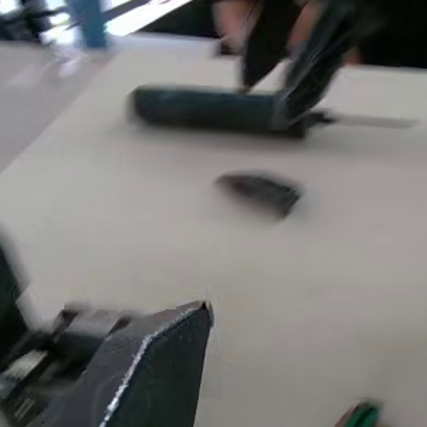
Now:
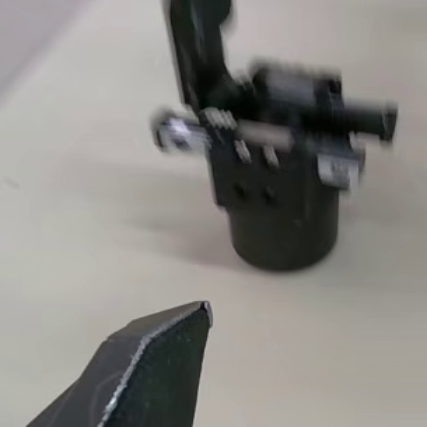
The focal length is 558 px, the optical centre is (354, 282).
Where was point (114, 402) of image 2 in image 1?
on the gripper
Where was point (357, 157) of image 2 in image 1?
hidden
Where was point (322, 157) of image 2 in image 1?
hidden
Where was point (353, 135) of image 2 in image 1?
hidden
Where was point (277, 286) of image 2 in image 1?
out of view
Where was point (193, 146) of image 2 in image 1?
out of view
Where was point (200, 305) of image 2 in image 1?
on the gripper
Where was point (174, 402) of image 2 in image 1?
on the gripper
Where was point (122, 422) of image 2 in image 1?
on the gripper
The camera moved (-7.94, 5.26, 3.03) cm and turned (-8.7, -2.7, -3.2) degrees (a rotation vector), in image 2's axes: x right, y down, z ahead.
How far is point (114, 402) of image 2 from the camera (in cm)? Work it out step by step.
Same point in image 1: it moves with the camera, so can't triangulate
Estimated depth ≈ 6.4 cm
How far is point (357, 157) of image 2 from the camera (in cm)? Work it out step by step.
Same point in image 1: hidden, so can't triangulate
Estimated depth ≈ 20.2 cm
